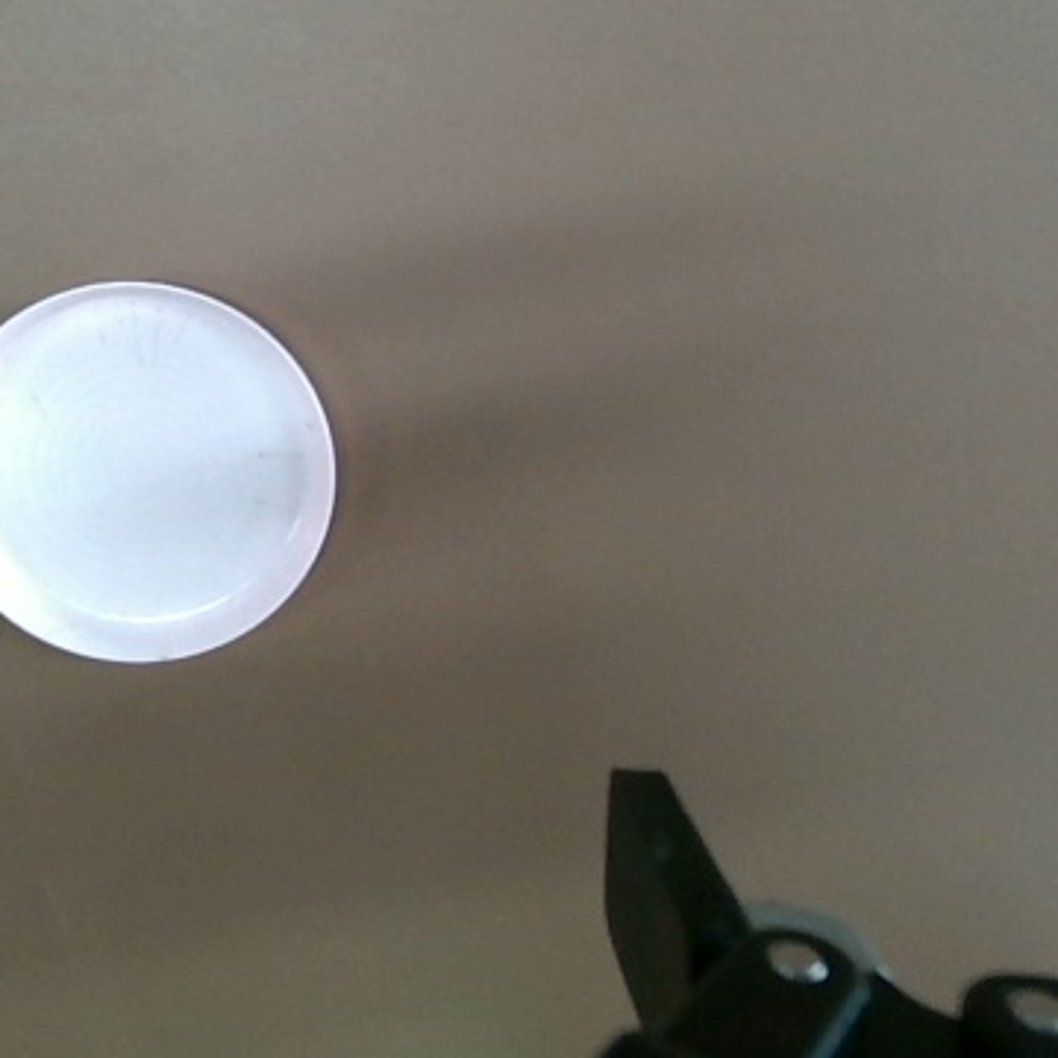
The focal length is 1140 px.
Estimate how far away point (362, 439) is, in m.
0.551
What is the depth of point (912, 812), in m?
0.618
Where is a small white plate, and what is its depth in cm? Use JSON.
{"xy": [133, 442], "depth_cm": 54.1}
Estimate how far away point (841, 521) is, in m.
0.578
